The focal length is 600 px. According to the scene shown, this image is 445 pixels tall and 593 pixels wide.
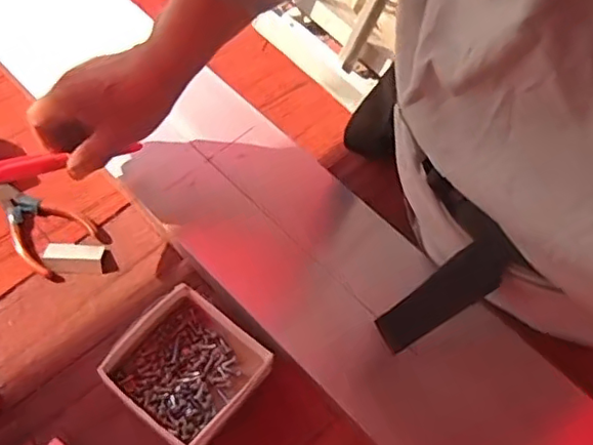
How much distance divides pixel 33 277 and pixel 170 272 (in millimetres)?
118

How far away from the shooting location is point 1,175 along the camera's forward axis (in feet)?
1.455

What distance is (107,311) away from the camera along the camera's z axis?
504 mm

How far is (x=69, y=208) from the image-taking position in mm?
539

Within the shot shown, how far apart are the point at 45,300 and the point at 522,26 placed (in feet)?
1.393

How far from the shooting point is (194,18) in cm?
41.7

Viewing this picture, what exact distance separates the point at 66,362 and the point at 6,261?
4.25 inches

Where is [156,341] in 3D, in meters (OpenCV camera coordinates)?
(-0.116, 0.098, 0.486)

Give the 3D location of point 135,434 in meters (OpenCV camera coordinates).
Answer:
(-0.125, 0.164, 0.455)

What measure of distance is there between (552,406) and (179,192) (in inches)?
16.70

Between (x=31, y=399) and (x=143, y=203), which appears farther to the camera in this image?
(x=143, y=203)

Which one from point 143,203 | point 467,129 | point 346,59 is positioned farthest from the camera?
point 346,59

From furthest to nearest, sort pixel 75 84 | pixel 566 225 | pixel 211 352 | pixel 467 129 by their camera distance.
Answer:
pixel 211 352 > pixel 75 84 > pixel 467 129 > pixel 566 225

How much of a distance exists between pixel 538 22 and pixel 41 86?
994 millimetres

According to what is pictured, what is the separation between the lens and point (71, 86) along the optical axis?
44.0 cm

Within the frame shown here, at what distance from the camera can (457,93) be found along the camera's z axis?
31.4cm

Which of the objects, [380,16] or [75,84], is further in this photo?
[380,16]

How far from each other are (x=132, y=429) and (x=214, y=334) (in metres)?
0.097

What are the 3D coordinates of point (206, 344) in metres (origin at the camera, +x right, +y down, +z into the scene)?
(-0.075, 0.100, 0.490)

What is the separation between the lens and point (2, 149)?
1.930 ft

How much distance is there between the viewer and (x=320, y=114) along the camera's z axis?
62.6cm

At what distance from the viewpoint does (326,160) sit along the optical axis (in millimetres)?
602

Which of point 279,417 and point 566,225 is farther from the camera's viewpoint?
point 279,417
